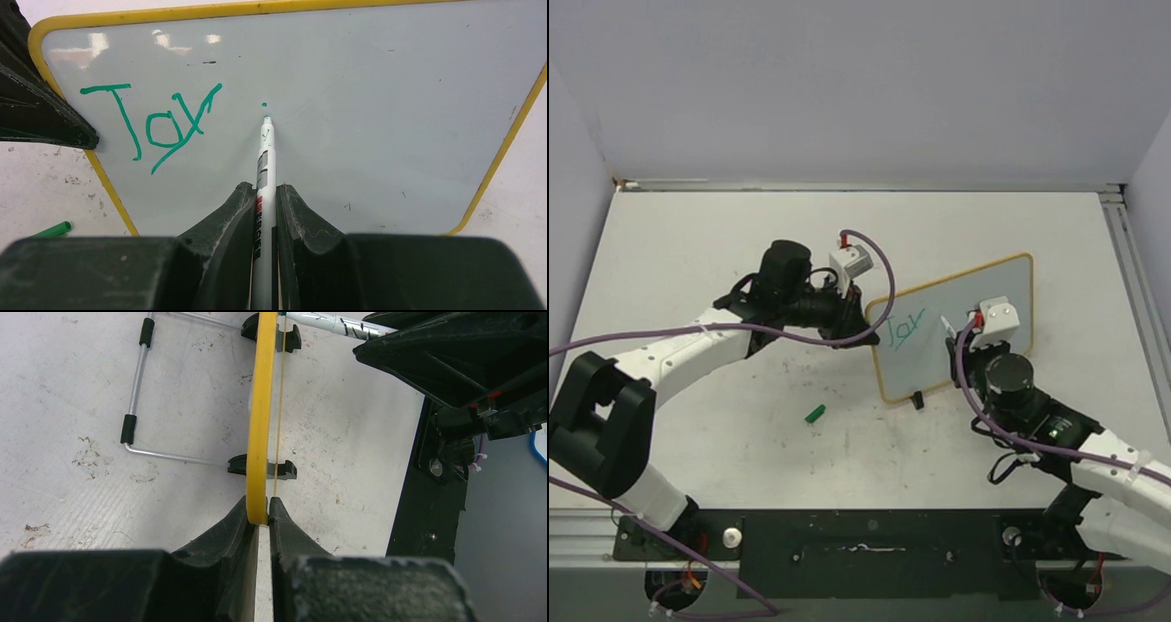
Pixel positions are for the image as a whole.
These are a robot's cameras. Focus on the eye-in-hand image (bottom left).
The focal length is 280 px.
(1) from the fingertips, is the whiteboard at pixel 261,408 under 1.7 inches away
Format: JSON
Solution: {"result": false}
